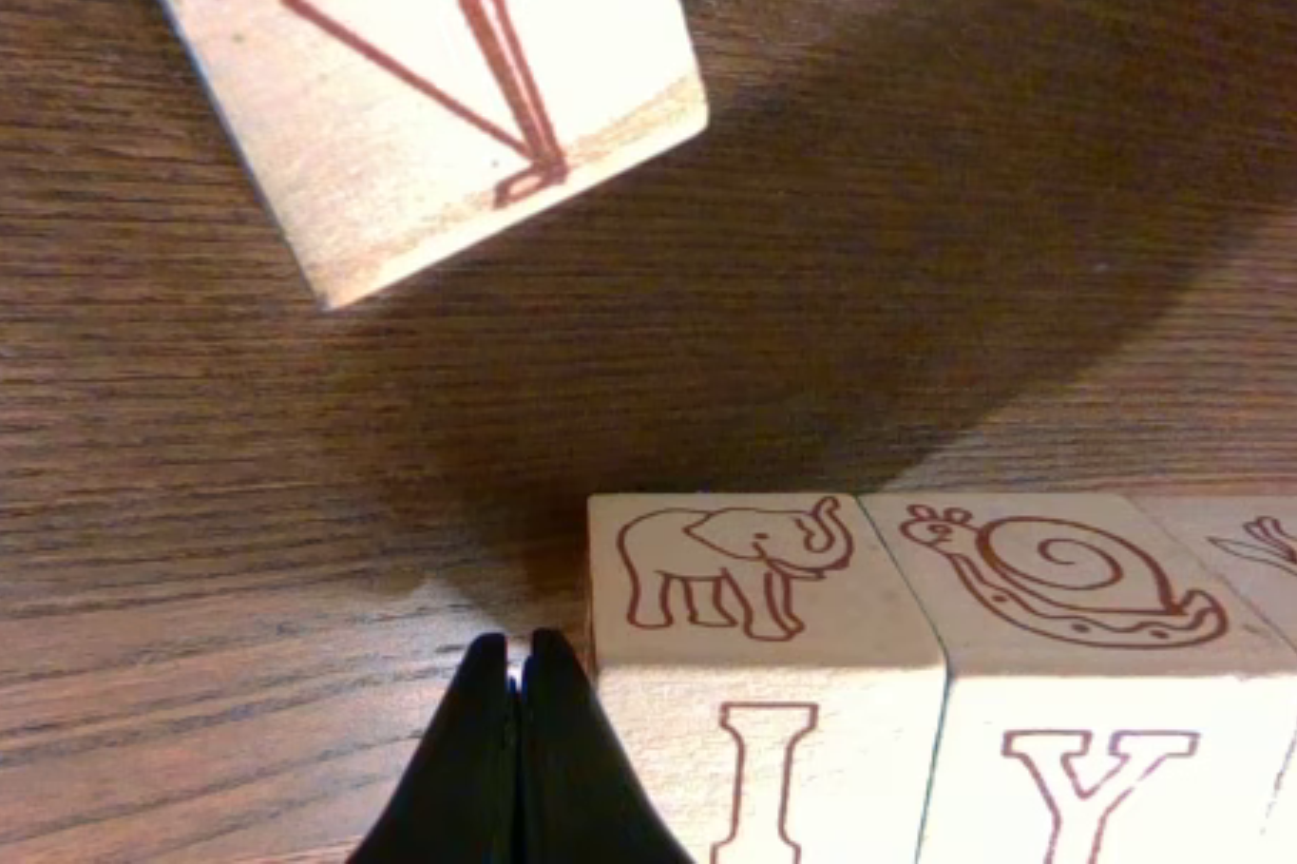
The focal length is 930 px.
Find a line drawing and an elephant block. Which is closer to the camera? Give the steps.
Line drawing: at (400, 49), depth ≈ 5.6 cm
Elephant block: at (756, 668), depth ≈ 8.0 cm
Depths: 5.6 < 8.0
Answer: line drawing
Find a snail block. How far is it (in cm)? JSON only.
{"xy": [1056, 668], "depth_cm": 7.9}
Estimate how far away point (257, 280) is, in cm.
8.8
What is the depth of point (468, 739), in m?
0.07
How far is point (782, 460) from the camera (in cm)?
11.7
